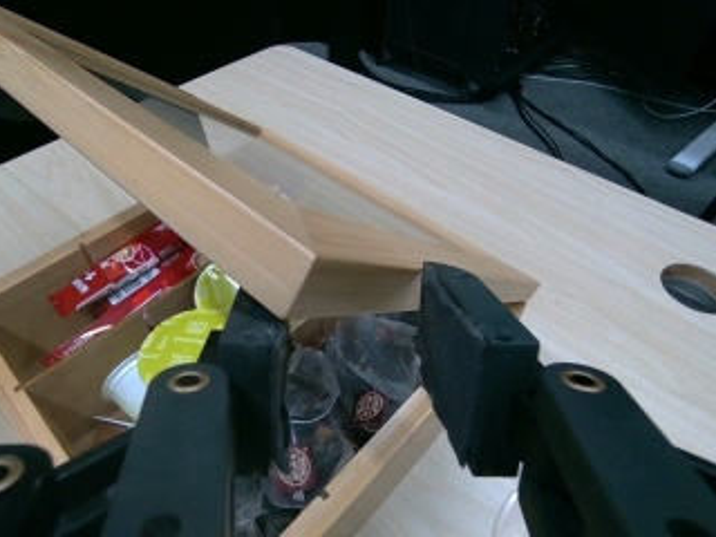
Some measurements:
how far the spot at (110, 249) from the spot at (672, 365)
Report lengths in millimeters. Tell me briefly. Estimated: 376 mm.
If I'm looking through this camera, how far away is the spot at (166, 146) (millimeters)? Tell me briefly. It's roughly 93 mm from the lens.
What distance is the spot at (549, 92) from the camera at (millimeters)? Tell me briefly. Maybe 1860 mm.
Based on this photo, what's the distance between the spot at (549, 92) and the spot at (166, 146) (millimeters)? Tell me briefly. Close to 2014 mm.
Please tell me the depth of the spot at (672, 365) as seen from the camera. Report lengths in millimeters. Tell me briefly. That's 342 mm.
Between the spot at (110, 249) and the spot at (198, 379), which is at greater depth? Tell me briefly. The spot at (110, 249) is the more distant one.
